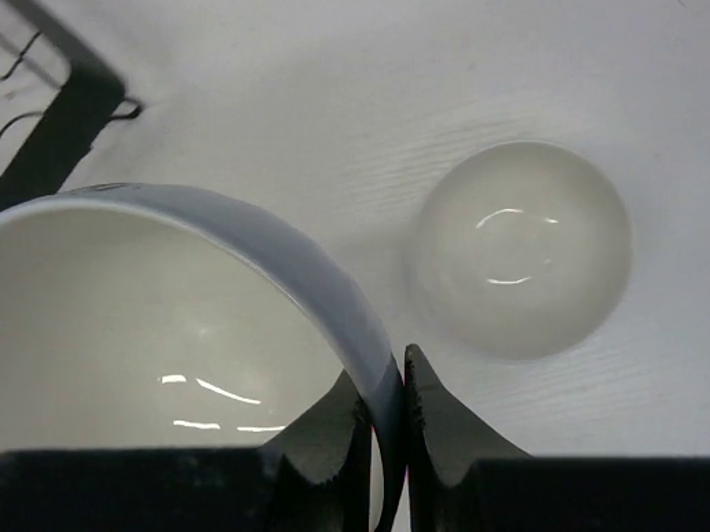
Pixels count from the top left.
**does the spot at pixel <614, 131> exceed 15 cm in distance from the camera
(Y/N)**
Y

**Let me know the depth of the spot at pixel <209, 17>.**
36.1 cm

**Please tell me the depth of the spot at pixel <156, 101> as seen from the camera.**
37.4 cm

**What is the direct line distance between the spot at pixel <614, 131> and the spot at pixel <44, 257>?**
30.5 cm

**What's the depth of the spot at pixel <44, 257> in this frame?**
14.4 cm

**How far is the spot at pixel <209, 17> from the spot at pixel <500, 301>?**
26.3 cm

